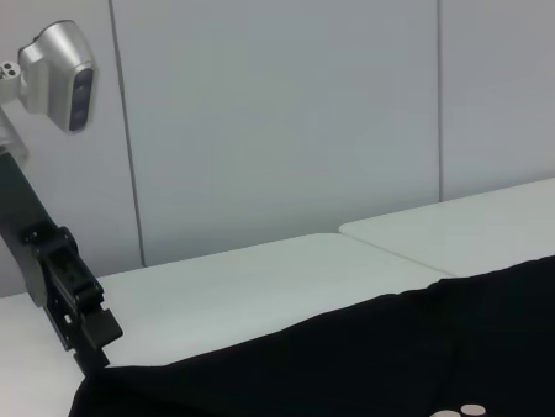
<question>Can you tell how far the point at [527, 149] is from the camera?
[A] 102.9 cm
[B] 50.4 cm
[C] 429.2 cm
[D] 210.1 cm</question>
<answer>A</answer>
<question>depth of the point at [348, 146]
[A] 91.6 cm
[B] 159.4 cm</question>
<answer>A</answer>
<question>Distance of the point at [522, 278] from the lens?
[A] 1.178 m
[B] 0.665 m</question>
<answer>B</answer>
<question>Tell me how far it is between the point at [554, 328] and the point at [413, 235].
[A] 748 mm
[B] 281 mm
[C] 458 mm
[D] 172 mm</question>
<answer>B</answer>
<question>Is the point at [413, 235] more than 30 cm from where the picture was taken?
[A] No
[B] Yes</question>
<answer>B</answer>
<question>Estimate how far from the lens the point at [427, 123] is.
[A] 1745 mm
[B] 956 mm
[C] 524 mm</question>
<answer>B</answer>
